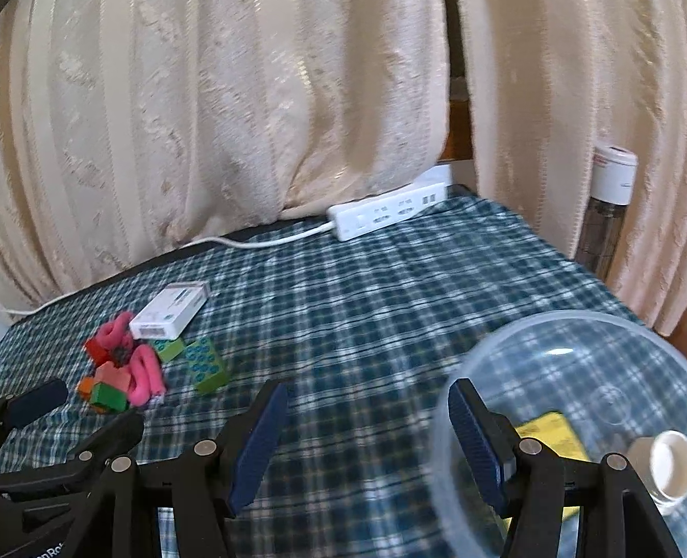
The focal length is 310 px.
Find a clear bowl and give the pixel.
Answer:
[593,331]

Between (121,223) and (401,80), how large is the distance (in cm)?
50.7

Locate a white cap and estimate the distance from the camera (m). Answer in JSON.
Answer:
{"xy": [608, 199], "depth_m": 0.401}

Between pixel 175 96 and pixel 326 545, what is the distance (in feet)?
1.808

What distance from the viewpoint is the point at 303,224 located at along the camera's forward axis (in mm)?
492

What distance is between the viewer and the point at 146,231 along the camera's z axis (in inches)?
18.75

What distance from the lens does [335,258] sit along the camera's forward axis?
395 millimetres

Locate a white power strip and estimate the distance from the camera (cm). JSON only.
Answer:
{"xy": [389, 211], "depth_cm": 43.7}

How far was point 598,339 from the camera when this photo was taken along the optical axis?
203mm

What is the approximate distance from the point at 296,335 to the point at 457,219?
0.291 meters

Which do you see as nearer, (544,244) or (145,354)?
(145,354)

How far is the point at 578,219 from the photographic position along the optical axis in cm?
42.0

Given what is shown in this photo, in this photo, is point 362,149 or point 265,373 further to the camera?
point 362,149

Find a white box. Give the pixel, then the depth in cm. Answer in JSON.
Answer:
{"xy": [169, 313], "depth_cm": 29.7}

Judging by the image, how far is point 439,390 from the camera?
0.209m

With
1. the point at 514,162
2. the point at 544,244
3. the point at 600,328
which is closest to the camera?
the point at 600,328

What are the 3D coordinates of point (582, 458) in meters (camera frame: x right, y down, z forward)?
(0.127, 0.095, 0.111)

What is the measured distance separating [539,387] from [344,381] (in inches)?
5.93

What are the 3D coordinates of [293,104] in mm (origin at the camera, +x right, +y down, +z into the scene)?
(-73, -245, 388)

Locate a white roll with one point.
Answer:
[669, 459]

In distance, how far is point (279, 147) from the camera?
0.408 m

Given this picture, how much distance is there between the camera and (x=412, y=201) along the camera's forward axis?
17.49 inches
